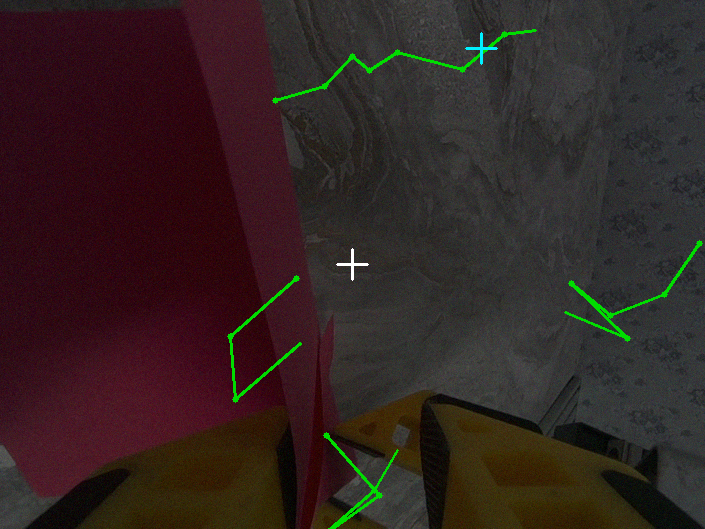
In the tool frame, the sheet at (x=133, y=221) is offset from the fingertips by 5 cm left, 4 cm up and 2 cm forward.
